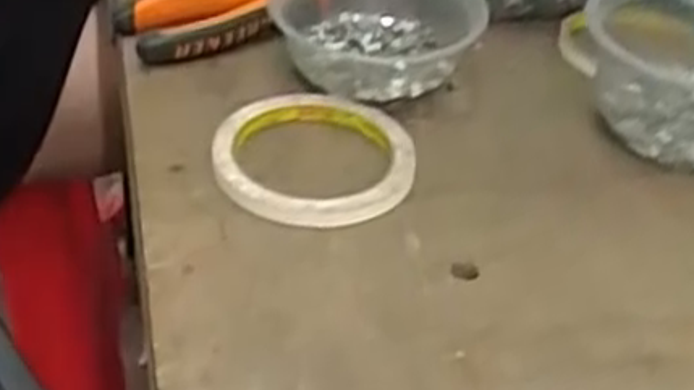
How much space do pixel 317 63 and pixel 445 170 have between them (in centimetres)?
9.8

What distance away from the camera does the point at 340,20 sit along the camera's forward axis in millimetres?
633

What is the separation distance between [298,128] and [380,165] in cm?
4.8

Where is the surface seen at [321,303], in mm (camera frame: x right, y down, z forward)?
(-11, 46, 475)

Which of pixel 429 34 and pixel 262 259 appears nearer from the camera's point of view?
pixel 262 259

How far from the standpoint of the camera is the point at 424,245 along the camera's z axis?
50.9 cm

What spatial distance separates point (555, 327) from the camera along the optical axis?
476 mm

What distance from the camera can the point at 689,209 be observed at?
54.7 centimetres

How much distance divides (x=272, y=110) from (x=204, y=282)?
0.402 feet

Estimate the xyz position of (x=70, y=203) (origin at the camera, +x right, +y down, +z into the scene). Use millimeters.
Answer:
(-333, 10, 1352)

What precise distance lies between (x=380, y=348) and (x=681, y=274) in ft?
0.488

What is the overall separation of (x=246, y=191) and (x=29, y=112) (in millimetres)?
381

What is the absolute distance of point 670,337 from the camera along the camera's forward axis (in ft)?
1.561

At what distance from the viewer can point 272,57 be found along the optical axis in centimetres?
62.9

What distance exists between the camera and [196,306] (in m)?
0.469

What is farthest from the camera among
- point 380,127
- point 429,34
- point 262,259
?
point 429,34

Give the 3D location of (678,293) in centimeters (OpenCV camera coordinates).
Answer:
(14.7, 4.4, 50.1)

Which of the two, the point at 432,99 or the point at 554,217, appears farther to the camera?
the point at 432,99

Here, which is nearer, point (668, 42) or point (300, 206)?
point (300, 206)

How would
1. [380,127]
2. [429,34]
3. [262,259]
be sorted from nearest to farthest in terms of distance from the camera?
[262,259]
[380,127]
[429,34]

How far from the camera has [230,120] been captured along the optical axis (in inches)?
22.13

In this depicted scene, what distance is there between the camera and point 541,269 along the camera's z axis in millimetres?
505

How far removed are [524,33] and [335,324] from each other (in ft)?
0.894
